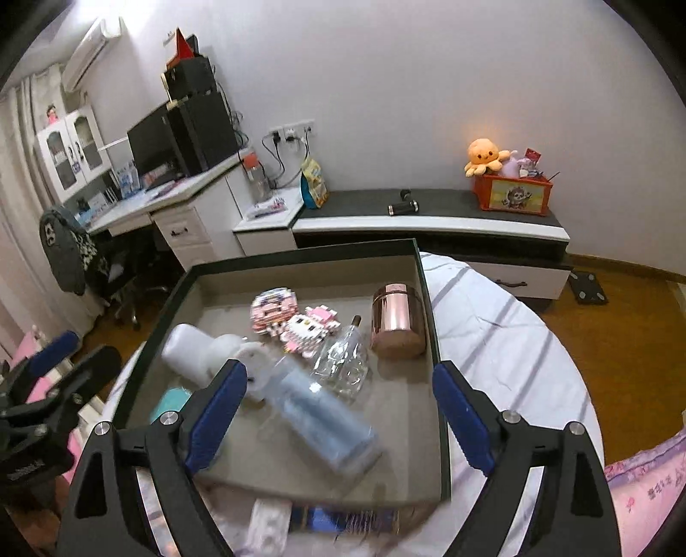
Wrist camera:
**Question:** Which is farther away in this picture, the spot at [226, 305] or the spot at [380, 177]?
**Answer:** spot at [380, 177]

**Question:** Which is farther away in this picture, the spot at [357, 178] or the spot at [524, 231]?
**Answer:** spot at [357, 178]

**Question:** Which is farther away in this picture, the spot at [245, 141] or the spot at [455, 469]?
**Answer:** spot at [245, 141]

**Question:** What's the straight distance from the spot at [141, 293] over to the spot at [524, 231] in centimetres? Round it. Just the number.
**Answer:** 230

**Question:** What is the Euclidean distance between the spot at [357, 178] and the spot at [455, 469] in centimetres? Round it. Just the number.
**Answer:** 128

